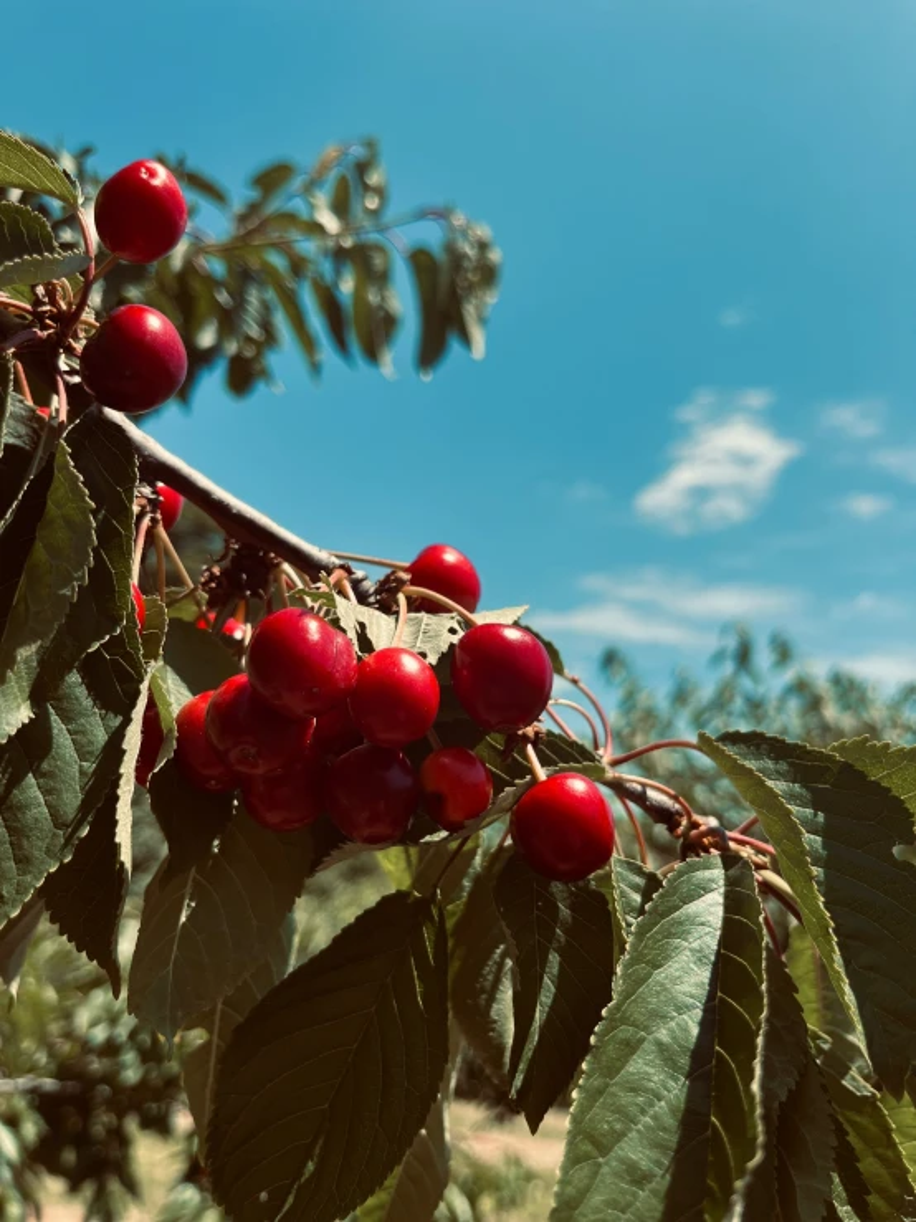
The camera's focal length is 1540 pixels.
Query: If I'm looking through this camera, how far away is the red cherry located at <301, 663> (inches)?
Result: Its depth is about 11.8in.
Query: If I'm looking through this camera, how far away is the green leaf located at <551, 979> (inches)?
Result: Its depth is about 12.3in.
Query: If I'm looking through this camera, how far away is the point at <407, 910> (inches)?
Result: Its depth is about 13.0in.
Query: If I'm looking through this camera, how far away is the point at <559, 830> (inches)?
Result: Its depth is about 12.1in.
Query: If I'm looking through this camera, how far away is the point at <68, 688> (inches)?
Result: Its depth is about 11.4in.
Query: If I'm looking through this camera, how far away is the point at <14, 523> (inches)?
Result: Its depth is about 11.3in.
